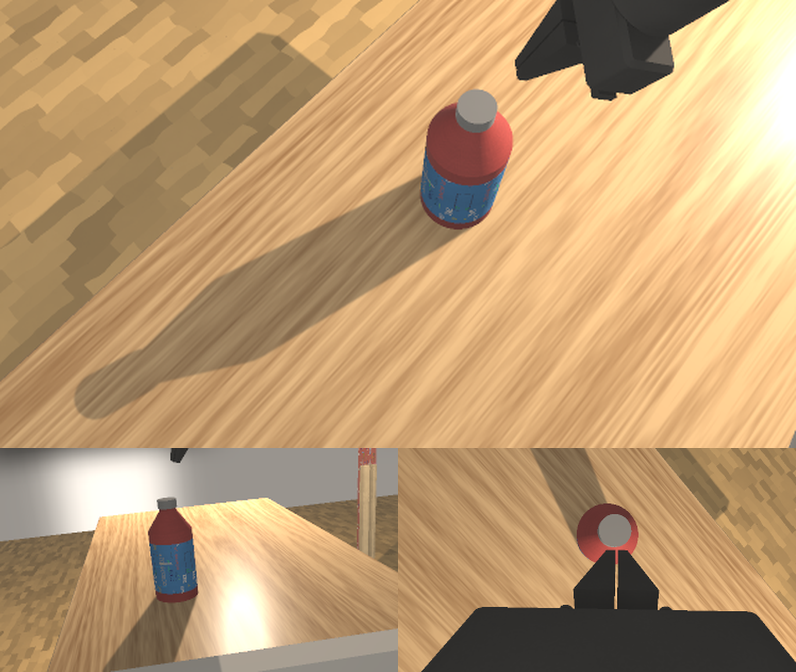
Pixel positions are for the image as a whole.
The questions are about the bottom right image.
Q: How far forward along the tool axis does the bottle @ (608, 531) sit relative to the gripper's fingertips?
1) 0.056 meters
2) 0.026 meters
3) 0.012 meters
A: 1
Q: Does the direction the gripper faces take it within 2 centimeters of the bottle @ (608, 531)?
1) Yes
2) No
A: 1
